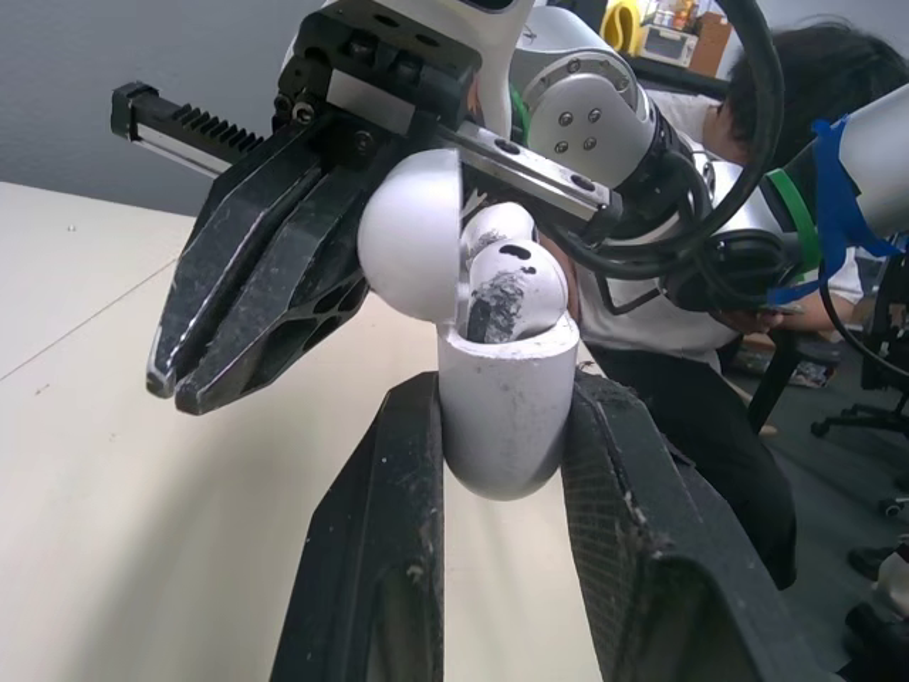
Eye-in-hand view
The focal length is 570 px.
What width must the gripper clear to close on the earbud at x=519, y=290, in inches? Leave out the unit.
0.6

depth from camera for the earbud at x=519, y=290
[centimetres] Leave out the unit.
8.0

